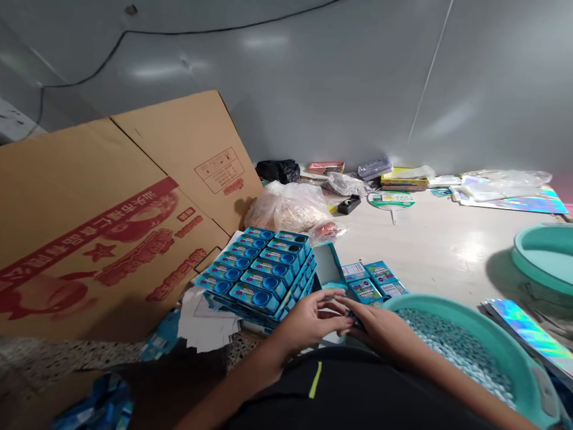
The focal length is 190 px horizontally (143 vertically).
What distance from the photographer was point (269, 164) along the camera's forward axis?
1275 millimetres

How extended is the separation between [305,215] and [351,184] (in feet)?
1.252

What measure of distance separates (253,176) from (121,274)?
705mm

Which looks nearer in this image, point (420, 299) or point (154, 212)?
point (420, 299)

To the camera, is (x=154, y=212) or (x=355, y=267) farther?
(x=355, y=267)

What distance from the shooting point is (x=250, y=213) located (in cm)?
98.1

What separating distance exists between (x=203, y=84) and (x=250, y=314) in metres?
1.566

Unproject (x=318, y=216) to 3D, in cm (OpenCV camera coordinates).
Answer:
(15.3, 0.5, 91.7)

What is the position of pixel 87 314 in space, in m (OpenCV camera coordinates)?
(-0.564, 0.372, 0.555)

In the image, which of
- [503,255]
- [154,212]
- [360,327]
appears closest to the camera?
[360,327]

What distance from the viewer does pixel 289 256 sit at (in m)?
0.415

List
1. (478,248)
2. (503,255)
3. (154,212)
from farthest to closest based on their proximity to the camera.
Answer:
(478,248) → (503,255) → (154,212)

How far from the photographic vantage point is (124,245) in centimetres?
56.8

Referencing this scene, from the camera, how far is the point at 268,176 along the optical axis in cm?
122.3

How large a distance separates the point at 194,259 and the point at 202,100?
2.522ft

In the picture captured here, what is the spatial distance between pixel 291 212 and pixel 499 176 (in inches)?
41.70

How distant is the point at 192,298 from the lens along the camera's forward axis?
0.763 meters

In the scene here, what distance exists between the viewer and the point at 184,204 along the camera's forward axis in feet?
2.276

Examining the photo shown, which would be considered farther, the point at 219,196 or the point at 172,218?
the point at 219,196

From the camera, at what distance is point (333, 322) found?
0.280 meters

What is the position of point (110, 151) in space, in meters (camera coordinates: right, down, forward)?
(-0.430, -0.207, 0.471)

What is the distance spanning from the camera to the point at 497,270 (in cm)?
64.8

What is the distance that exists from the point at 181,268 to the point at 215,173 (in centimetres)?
51.0
